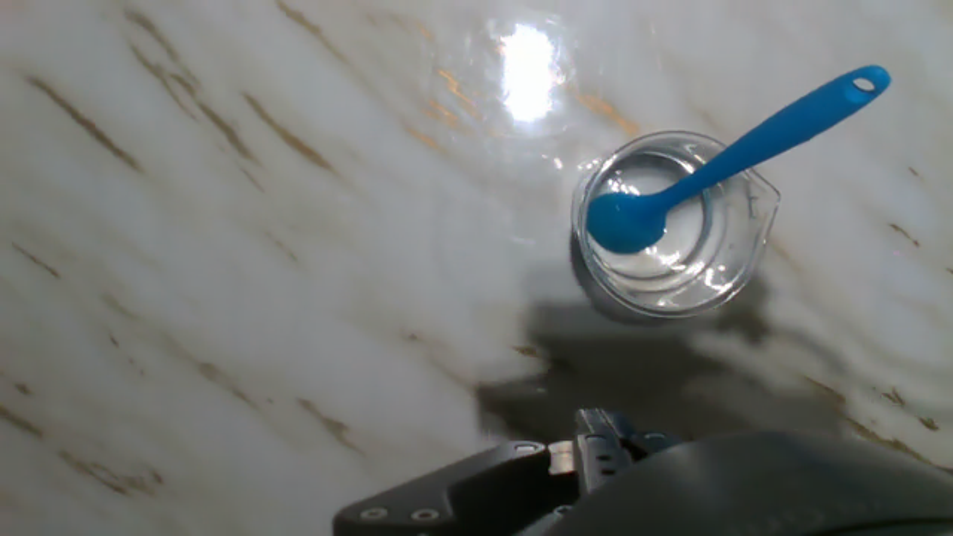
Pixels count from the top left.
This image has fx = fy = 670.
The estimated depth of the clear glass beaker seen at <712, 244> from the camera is 37.8cm.
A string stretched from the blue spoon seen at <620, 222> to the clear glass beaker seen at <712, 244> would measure 5.5cm.
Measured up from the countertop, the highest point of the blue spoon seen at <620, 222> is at 17.4cm.
